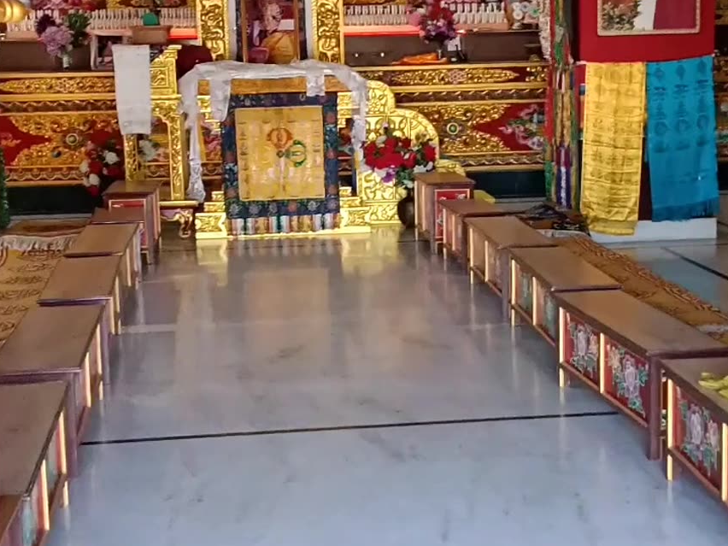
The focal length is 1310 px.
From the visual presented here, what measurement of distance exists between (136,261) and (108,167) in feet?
10.3

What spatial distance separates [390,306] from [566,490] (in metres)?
2.66

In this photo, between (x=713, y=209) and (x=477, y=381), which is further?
(x=713, y=209)

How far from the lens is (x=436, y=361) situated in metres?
5.10

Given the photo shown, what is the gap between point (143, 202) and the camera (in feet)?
25.1

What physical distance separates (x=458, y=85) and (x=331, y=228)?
2.12 m

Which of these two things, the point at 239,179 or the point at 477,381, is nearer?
the point at 477,381

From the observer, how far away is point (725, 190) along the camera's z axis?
10.4 m

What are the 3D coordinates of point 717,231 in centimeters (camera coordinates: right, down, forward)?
(223, -27, 818)

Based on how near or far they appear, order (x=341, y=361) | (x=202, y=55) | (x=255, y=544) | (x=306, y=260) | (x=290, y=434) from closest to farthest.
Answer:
(x=255, y=544) → (x=290, y=434) → (x=341, y=361) → (x=306, y=260) → (x=202, y=55)

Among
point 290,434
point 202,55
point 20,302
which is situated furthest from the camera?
point 202,55

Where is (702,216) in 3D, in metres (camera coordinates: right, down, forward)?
(2.07, -0.35, 7.92)

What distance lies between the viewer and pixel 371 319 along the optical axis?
19.3ft

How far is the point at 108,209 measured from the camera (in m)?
7.53

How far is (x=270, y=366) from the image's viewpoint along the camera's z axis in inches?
200

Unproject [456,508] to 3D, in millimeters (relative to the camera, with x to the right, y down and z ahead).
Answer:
(245, 625, 3457)

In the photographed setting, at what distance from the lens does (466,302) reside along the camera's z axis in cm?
623

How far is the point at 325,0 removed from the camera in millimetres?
9385

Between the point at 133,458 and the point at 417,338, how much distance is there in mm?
1777

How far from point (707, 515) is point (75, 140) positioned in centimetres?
744

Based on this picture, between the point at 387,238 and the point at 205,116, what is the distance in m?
1.45

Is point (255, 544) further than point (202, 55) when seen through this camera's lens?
No

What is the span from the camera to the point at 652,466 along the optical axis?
3.74 metres
